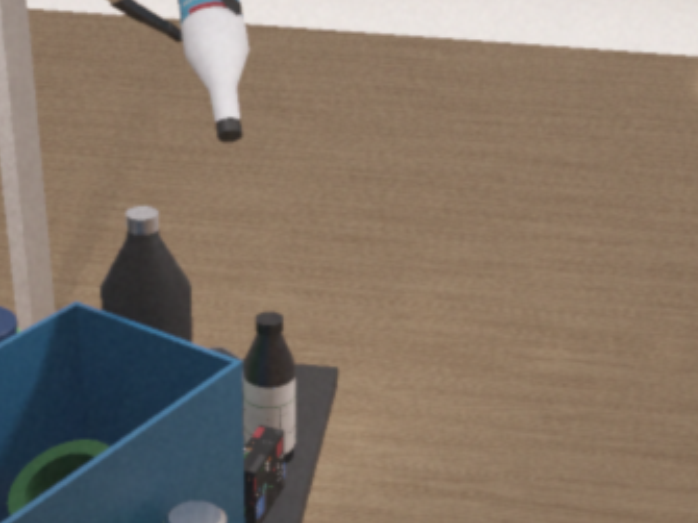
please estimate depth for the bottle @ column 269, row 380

4.5 feet.

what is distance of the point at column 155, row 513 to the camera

3.8 feet.

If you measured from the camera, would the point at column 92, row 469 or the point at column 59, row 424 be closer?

The point at column 92, row 469.

